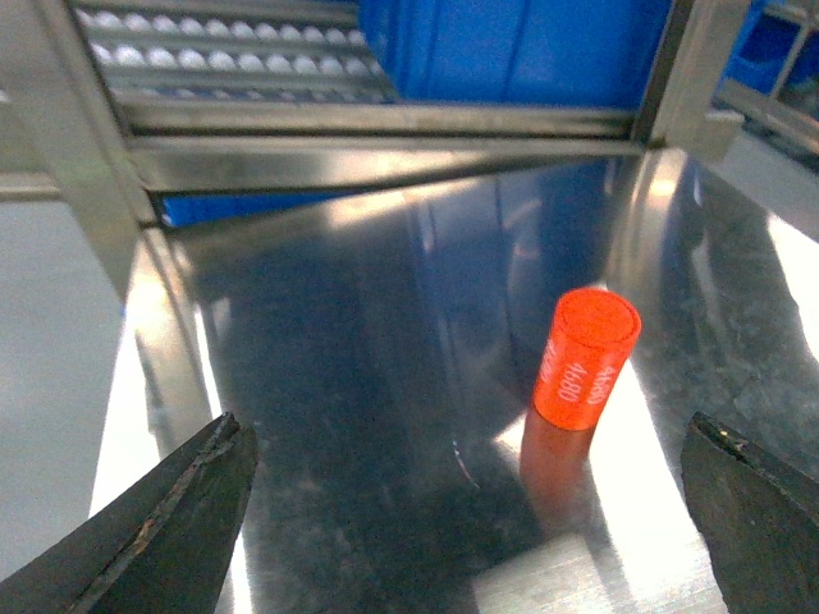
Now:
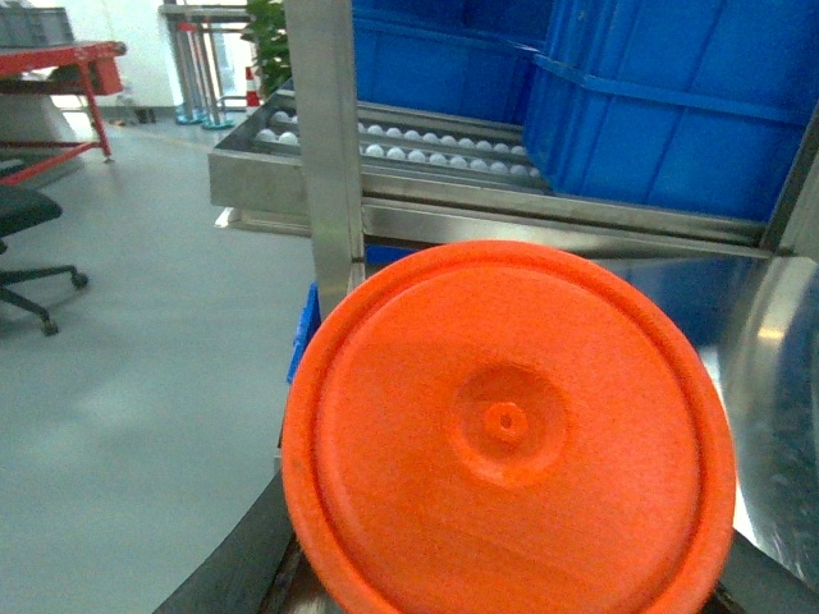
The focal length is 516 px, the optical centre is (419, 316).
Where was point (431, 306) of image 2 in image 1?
moved
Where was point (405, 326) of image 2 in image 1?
moved
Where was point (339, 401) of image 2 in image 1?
moved
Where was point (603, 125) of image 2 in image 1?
[442, 3]
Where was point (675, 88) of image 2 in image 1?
out of view
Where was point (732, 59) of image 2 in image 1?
out of view
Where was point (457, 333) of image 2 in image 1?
moved
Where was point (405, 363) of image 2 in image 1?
moved
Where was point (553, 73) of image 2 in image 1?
out of view
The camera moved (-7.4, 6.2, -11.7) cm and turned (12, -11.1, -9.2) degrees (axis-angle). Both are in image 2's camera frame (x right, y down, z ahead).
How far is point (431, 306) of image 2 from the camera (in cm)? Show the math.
Match in image 1: it moved, so can't triangulate
Estimated depth ≈ 6.5 cm
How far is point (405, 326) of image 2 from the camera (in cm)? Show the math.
Match in image 1: it moved, so can't triangulate
Estimated depth ≈ 6.4 cm
